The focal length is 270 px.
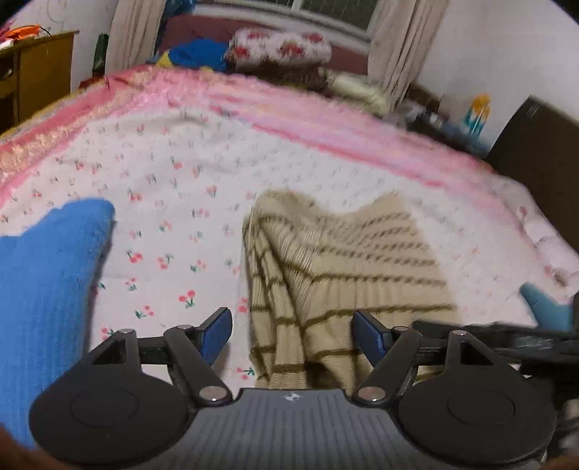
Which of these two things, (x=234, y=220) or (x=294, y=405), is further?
(x=234, y=220)

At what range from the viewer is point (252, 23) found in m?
1.398

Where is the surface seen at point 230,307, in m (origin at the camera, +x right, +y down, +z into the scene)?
(-0.046, 0.042, 0.196)

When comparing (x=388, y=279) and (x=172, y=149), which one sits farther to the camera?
(x=172, y=149)

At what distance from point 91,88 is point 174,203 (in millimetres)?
730

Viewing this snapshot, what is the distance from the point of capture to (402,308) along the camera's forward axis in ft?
0.597

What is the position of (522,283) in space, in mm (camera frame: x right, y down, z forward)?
(493, 67, 421)

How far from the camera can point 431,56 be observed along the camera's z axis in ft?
5.155

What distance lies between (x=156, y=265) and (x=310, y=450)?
0.651 feet

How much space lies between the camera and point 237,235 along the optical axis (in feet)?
0.842

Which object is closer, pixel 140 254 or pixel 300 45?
pixel 140 254

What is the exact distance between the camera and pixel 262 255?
0.192 meters

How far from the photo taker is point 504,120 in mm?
1209

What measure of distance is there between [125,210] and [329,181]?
30.0 centimetres

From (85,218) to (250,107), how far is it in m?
0.549

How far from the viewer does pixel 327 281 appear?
0.549ft

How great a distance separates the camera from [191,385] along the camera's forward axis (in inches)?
2.46

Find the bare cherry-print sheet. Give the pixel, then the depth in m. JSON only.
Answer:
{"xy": [163, 188], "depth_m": 0.269}
